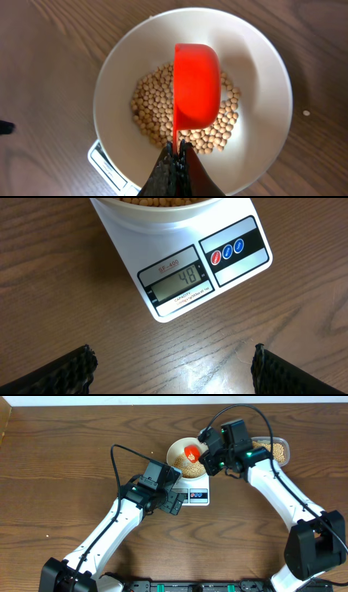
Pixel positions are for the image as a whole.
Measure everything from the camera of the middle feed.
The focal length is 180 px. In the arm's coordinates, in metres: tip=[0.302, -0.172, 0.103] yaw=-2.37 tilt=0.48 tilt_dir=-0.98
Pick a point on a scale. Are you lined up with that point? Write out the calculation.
Scale: pixel (179, 279)
Going straight down, the gripper lands at: (164, 326)
Error right in the image ≈ 0.014 m
Error up in the image ≈ 0.053 m
Image right, in the arm's axes = (cos(yaw), sin(yaw)) = (cos(-2.37), sin(-2.37)) = (-0.717, -0.697)
Image up, in the arm's axes = (-sin(yaw), cos(yaw)) = (0.697, -0.717)
Move = error right · image right + error up · image up = 0.014 · (-0.717, -0.697) + 0.053 · (0.697, -0.717) = (0.027, -0.048) m
Target = tip + move = (0.302, -0.172) + (0.027, -0.048) = (0.329, -0.220) m
Length of the move = √(0.027² + (-0.048)²) = 0.055 m
Lined up (within 0.02 m)? 0.055 ≥ 0.02, so no
